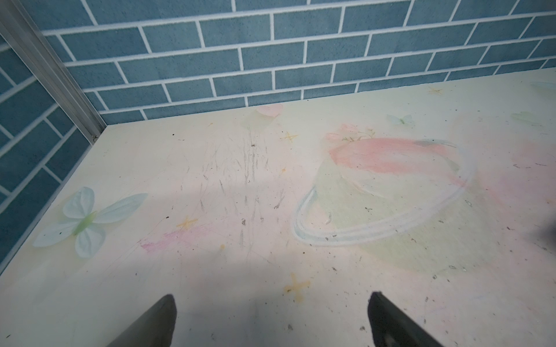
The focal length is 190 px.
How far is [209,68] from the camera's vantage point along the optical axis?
34.0cm

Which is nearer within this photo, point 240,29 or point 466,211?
point 466,211

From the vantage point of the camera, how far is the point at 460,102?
1.177 ft

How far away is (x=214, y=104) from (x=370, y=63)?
324 mm

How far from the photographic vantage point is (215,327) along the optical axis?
0.154 m

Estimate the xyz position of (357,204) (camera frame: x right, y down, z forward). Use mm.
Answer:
(99, 21, 224)

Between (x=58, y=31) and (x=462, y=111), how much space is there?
0.635 meters

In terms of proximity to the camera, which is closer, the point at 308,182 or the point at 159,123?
the point at 308,182

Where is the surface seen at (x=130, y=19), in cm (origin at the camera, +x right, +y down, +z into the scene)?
(-20.0, -22.2, 27.7)

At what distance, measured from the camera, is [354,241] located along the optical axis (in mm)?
196

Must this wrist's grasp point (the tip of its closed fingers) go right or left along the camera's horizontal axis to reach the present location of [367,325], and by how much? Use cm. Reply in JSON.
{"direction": "right", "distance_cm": 7.5}

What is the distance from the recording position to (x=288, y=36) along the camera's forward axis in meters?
0.332

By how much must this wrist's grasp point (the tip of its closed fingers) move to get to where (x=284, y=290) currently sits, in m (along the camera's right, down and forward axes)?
(0.011, 0.035, 0.075)

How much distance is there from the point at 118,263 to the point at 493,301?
1.100ft

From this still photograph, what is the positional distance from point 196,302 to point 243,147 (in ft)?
0.669

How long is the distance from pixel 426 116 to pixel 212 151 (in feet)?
1.199

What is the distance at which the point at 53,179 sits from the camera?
30.2 cm

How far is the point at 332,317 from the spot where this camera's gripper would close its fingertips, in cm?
9.0

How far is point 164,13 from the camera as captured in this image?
28.1 cm

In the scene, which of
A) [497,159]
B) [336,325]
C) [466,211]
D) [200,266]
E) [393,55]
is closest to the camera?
[336,325]

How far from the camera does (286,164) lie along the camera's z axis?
0.273m

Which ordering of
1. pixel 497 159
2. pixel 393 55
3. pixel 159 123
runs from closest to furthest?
1. pixel 497 159
2. pixel 159 123
3. pixel 393 55

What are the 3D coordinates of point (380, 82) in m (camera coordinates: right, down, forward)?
(0.238, -0.212, 0.426)

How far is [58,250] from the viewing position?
20.7cm

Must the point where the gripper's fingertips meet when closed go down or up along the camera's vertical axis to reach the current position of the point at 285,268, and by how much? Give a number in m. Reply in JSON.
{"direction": "down", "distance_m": 0.022}

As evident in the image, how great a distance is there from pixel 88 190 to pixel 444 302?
411 mm

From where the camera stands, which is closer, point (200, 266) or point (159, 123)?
point (200, 266)
